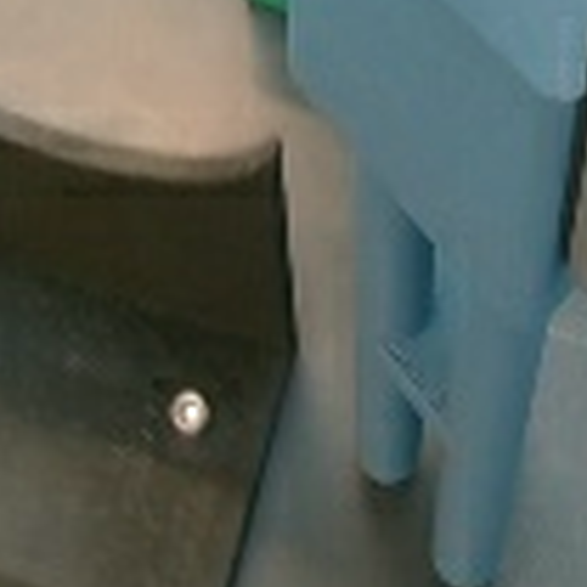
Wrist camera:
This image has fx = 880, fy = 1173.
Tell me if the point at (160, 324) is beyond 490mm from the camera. No
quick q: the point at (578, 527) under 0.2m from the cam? No
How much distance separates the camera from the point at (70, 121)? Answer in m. ~0.325m
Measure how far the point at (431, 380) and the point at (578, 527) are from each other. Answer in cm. ~7.1cm
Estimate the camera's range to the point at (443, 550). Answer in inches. ~8.9in
